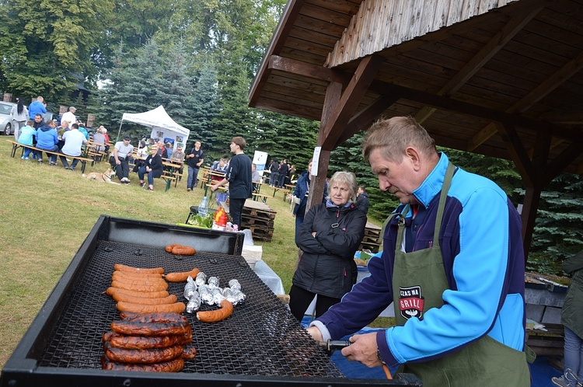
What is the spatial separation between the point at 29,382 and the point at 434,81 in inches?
264

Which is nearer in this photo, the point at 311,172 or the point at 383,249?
the point at 383,249

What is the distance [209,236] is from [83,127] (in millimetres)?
21548

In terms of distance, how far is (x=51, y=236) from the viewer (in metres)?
7.64

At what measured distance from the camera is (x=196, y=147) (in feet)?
53.2

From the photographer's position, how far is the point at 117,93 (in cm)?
3581

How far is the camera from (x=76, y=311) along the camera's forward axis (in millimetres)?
2160

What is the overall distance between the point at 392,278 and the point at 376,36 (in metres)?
3.57

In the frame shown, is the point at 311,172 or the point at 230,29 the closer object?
the point at 311,172

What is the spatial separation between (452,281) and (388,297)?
2.25ft

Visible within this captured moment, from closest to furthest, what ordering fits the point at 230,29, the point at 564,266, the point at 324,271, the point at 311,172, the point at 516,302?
the point at 516,302
the point at 324,271
the point at 564,266
the point at 311,172
the point at 230,29

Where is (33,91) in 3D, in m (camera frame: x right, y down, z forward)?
(-24.21, -9.58, 38.88)

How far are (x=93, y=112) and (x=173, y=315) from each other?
42593mm

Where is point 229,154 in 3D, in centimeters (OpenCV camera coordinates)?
(-537, -341, 3606)

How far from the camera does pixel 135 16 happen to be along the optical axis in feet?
170

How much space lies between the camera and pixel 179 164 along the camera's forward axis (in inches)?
774

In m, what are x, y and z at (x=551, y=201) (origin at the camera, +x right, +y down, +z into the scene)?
(7.78, 0.24, 12.41)

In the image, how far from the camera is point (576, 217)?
11.8 meters

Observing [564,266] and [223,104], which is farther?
[223,104]

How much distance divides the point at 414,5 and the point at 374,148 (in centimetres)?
269

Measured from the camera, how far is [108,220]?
11.5 ft

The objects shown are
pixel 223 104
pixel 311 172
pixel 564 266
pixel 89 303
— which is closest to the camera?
pixel 89 303

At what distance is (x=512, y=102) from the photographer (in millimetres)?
6992
